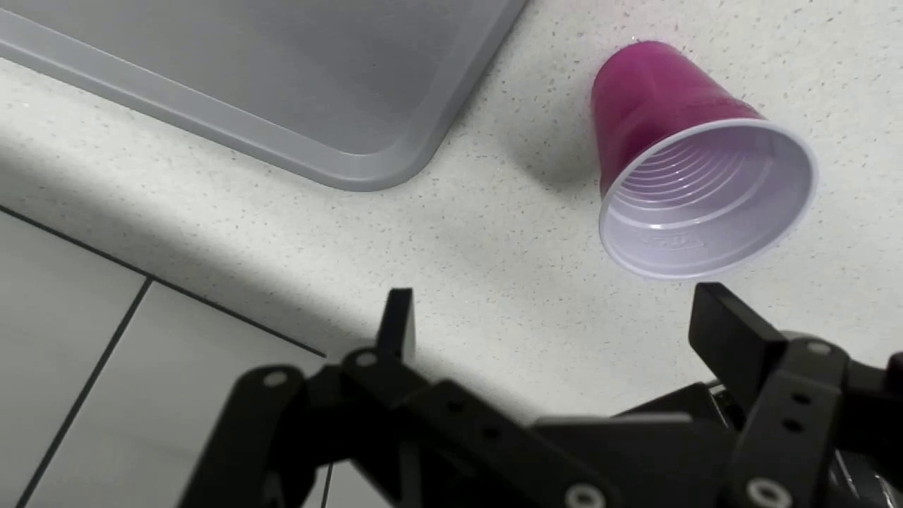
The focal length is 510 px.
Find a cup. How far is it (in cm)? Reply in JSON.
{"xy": [710, 171], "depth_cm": 27.4}
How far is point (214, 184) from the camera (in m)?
0.370
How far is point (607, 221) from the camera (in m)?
0.251
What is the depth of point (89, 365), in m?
0.373
